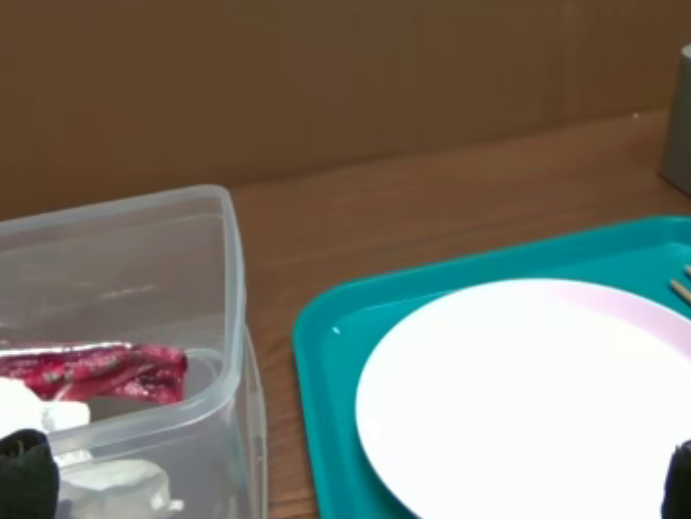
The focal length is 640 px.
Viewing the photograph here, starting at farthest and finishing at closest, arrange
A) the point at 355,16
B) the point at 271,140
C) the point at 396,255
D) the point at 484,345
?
1. the point at 271,140
2. the point at 355,16
3. the point at 396,255
4. the point at 484,345

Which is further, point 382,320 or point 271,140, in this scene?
point 271,140

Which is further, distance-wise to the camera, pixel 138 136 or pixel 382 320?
pixel 138 136

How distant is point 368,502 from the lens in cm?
29.0

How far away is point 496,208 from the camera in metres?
0.51

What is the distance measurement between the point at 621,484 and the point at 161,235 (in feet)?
0.85

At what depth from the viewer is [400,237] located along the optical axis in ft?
1.60

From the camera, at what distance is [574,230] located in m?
0.46

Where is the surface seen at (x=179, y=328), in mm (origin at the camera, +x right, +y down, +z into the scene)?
(-100, 41, 389)

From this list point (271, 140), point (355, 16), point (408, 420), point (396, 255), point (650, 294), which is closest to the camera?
point (408, 420)

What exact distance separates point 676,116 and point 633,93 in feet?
0.54

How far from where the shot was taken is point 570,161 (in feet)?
1.85

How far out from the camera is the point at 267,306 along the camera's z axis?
43.2 centimetres

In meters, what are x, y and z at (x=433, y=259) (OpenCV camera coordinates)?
(0.063, 0.000, 0.453)

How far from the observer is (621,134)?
0.60 metres

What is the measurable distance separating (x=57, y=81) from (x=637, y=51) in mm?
539

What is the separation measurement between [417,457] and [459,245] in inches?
8.03

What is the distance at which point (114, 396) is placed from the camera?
332mm

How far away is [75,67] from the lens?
53.6cm

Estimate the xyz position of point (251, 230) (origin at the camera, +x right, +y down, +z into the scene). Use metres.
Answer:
(-0.077, -0.025, 0.526)

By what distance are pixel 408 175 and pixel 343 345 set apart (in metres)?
0.24

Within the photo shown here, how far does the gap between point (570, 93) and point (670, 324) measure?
354 mm

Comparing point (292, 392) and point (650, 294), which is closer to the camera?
point (292, 392)
